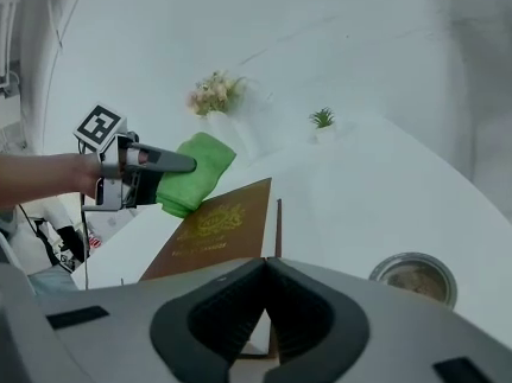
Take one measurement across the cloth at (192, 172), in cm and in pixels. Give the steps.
True size ≈ 14.7 cm
Edges: (166, 212), (216, 139)
Apparent size = √((216 − 166)² + (212 − 139)²) = 88 px
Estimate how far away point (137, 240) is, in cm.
40.7
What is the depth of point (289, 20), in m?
0.424
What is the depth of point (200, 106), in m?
0.500
